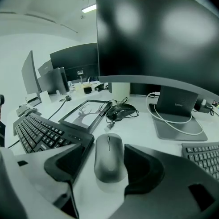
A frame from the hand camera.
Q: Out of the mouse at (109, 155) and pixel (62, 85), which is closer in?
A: mouse at (109, 155)
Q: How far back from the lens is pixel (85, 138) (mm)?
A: 147
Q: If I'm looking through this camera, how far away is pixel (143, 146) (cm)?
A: 14.2
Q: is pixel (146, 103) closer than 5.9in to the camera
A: no
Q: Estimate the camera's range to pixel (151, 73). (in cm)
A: 11.9
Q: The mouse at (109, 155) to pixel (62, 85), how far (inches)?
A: 25.4
